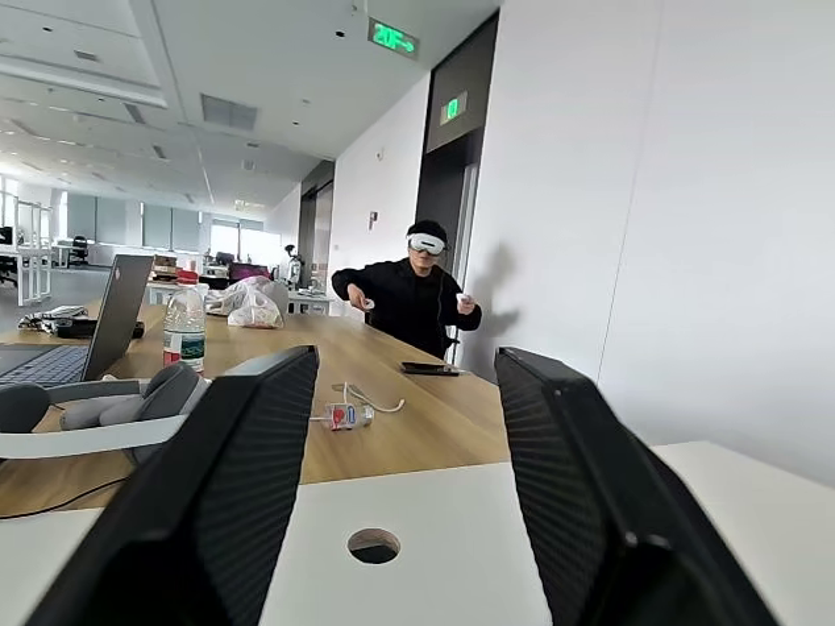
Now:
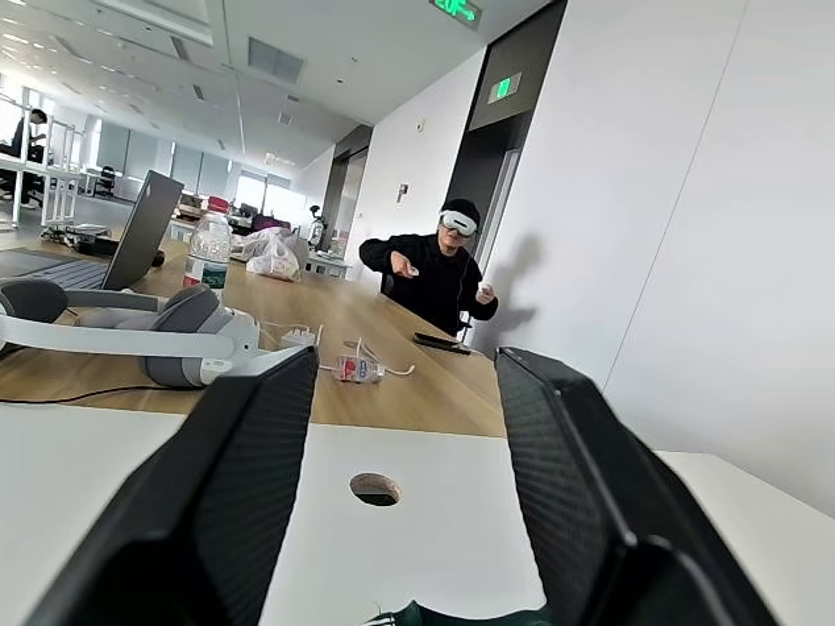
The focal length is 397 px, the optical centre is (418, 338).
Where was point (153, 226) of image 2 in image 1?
[128, 301]
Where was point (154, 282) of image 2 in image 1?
[136, 356]
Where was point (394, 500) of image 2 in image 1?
[394, 552]
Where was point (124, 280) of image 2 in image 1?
[105, 360]
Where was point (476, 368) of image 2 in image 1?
[466, 390]
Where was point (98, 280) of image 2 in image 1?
[79, 365]
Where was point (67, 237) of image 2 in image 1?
[45, 324]
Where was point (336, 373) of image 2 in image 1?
[326, 423]
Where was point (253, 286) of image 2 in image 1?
[236, 341]
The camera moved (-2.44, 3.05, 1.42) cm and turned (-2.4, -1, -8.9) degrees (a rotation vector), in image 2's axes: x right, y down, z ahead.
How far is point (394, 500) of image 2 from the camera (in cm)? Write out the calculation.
In image 1: (394, 552)
Lens distortion: small
Without the rotation = (394, 552) rotated by (2.4, 1, 8.9) degrees = (371, 525)
Parallax in y = 525 - 500 = 25 px
Pixels from centre = 525 - 338 = 187 px
Depth = (focal length * move down - pixels from centre * move ahead) / parallax = (397 * 3.05 - 187 * 1.42) / 25 = (1210.85 - 265.54) / 25 = 945.31 / 25 = 37.8 cm
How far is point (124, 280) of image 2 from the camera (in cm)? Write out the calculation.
In image 1: (105, 360)
Lens distortion: small
Without the rotation = (105, 360) rotated by (2.4, 1, 8.9) degrees = (117, 296)
Parallax in y = 296 - 280 = 16 px
Pixels from centre = 296 - 338 = -42 px
Depth = (focal length * move down - pixels from centre * move ahead) / parallax = (397 * 3.05 - (-42) * 1.42) / 16 = (1210.85 - (-59.64)) / 16 = 1270.49 / 16 = 79.4 cm
